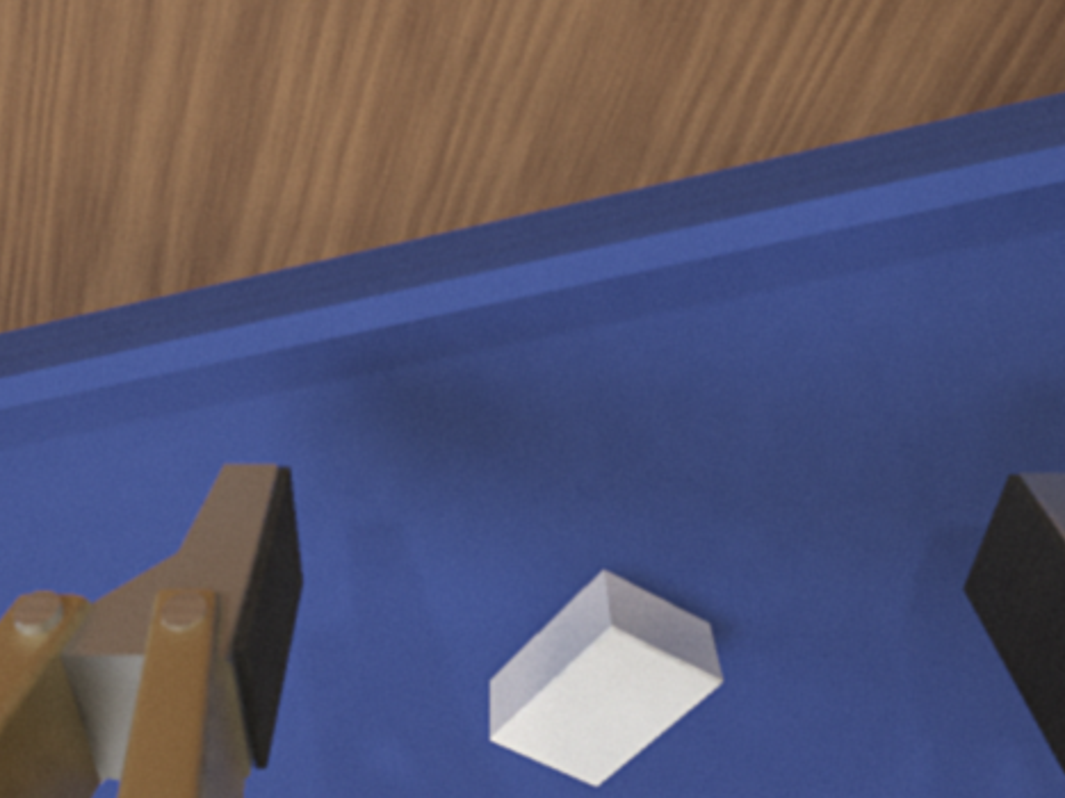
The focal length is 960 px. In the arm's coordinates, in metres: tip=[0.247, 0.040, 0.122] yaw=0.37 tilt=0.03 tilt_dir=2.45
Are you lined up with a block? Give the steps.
Block: at (603, 680)
Spot straight below the gripper: (614, 386)
Gap right in the image ≈ 0.001 m
Gap up in the image ≈ -0.054 m
Image right, in the arm's axes = (cos(yaw), sin(yaw)) = (cos(0.37), sin(0.37)) = (0.932, 0.362)
Image up, in the arm's axes = (-sin(yaw), cos(yaw)) = (-0.362, 0.932)
Move = gap right · image right + gap up · image up = 0.001 · (0.932, 0.362) + (-0.054) · (-0.362, 0.932) = (0.020, -0.050) m
Goal = tip + move = (0.247, 0.040) + (0.020, -0.050) = (0.267, -0.010) m
Length of the move = √(0.020² + (-0.050)²) = 0.054 m
Lined up (within 0.02 m)? 0.054 ≥ 0.02, so no
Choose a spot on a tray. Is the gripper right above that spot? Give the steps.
Tray: at (562, 461)
Spot straight below the gripper: (614, 386)
Gap right in the image ≈ -0.007 m
Gap up in the image ≈ -0.016 m
Image right, in the arm's axes = (cos(yaw), sin(yaw)) = (cos(0.37), sin(0.37)) = (0.932, 0.362)
Image up, in the arm's axes = (-sin(yaw), cos(yaw)) = (-0.362, 0.932)
Move = gap right · image right + gap up · image up = -0.007 · (0.932, 0.362) + (-0.016) · (-0.362, 0.932) = (-0.001, -0.017) m
Goal = tip + move = (0.247, 0.040) + (-0.001, -0.017) = (0.246, 0.023) m
Length of the move = √((-0.001)² + (-0.017)²) = 0.017 m
Lined up (within 0.02 m)? 0.017 < 0.02, so yes
